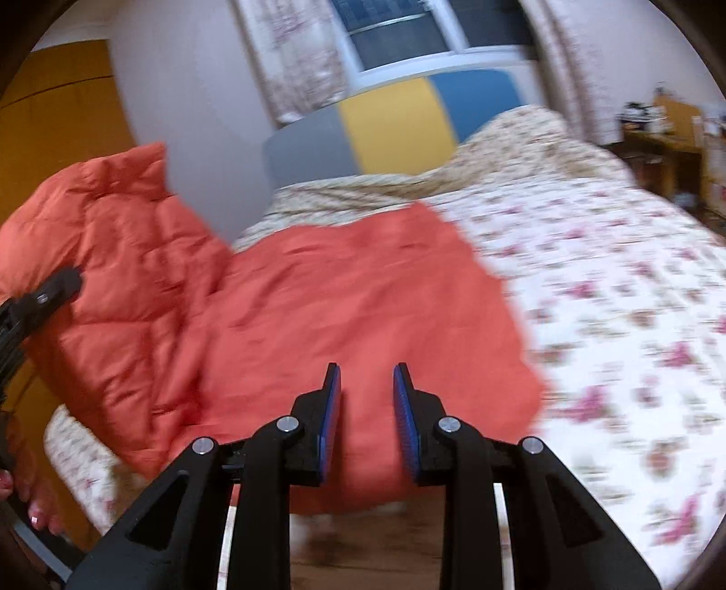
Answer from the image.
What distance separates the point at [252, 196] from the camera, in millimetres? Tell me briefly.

The camera is 1407 millimetres from the point at [252, 196].

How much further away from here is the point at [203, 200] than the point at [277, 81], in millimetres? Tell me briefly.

It's 522 millimetres farther away.

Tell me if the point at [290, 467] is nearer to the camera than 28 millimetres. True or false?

False.

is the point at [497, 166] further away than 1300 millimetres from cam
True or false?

False.

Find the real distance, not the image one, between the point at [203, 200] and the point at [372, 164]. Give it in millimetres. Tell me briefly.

Roughly 1129 millimetres.

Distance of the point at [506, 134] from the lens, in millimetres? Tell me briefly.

Roughly 804 millimetres from the viewpoint.

